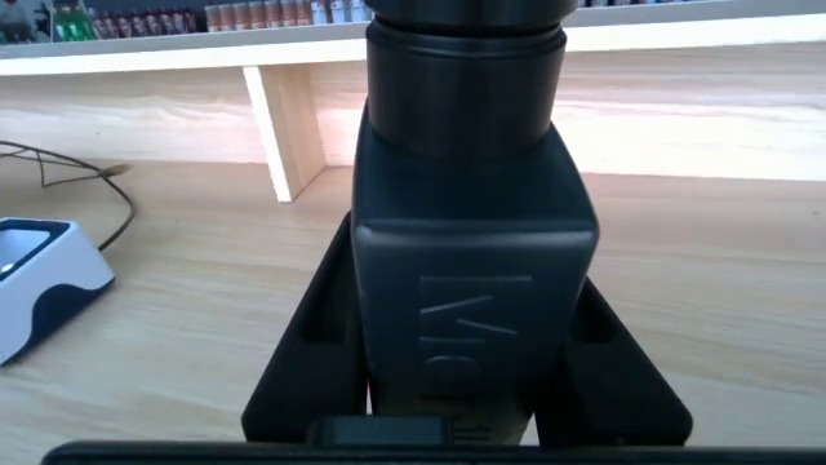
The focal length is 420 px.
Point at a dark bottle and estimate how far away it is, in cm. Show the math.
Pixel: (478, 227)
Opposite edges: (352, 221), (596, 221)
Apparent span = 596 − 352 = 244 px
True span ≈ 3.5 cm
Distance from the camera = focal length × true span / apparent span = 420 × 3.5 / 244 = 6.0 cm
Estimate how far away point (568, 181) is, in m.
0.07
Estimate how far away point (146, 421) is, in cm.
26.6
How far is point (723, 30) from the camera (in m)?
0.28
